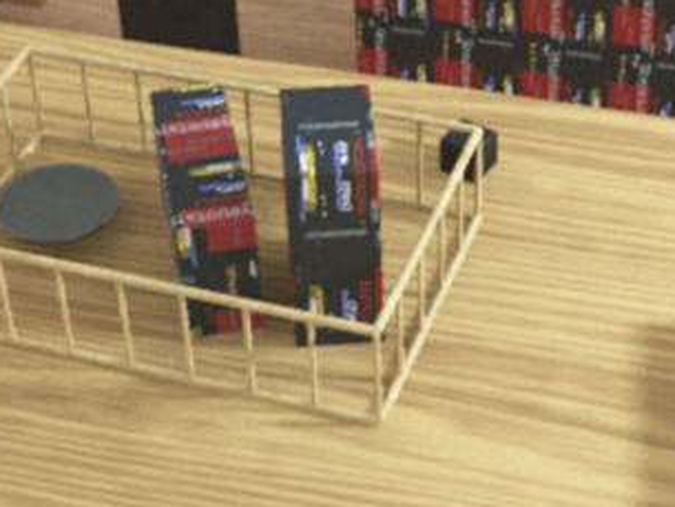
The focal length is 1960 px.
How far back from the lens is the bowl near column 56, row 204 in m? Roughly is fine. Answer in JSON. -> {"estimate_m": 1.6}
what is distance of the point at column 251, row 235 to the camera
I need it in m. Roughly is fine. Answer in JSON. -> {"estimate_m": 1.4}
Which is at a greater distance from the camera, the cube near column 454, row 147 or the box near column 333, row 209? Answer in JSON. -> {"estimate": "cube"}
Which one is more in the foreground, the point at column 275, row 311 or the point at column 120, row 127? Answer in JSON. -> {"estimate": "point at column 275, row 311"}
